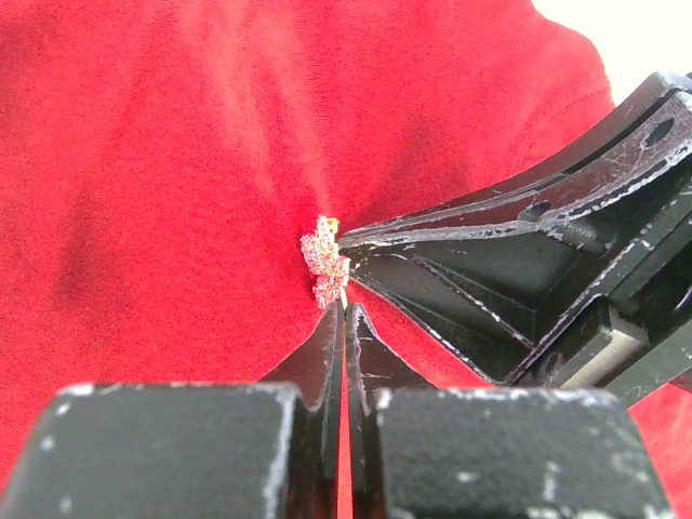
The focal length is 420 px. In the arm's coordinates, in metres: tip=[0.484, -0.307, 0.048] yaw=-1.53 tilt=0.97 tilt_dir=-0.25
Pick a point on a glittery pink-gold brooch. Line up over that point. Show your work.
Glittery pink-gold brooch: pixel (328, 265)
Where the gripper would land: (318, 307)
Offset right in the image ≈ 0.000 m
Offset up in the image ≈ 0.017 m
Image right, in the arm's axes = (cos(yaw), sin(yaw)) = (cos(-1.53), sin(-1.53)) = (0.041, -0.999)
Image up, in the arm's axes = (-sin(yaw), cos(yaw)) = (0.999, 0.041)
Move = offset right × image right + offset up × image up = 0.000 × (0.041, -0.999) + 0.017 × (0.999, 0.041) = (0.017, 0.001) m
New position = tip + move = (0.484, -0.307) + (0.017, 0.001) = (0.501, -0.306) m
Length of the move = √(0.017² + 0.001²) = 0.017 m
Lined up before the move (within 0.02 m)? 0.017 < 0.02, so yes
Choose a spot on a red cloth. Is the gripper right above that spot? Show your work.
Red cloth: pixel (181, 135)
Where the gripper would land: (318, 307)
Offset right in the image ≈ -0.053 m
Offset up in the image ≈ 0.065 m
Image right, in the arm's axes = (cos(yaw), sin(yaw)) = (cos(-1.53), sin(-1.53)) = (0.041, -0.999)
Image up, in the arm's axes = (-sin(yaw), cos(yaw)) = (0.999, 0.041)
Move = offset right × image right + offset up × image up = -0.053 × (0.041, -0.999) + 0.065 × (0.999, 0.041) = (0.063, 0.056) m
New position = tip + move = (0.484, -0.307) + (0.063, 0.056) = (0.547, -0.251) m
Length of the move = √(0.063² + 0.056²) = 0.084 m
Lined up (within 0.02 m)? 0.084 ≥ 0.02, so no
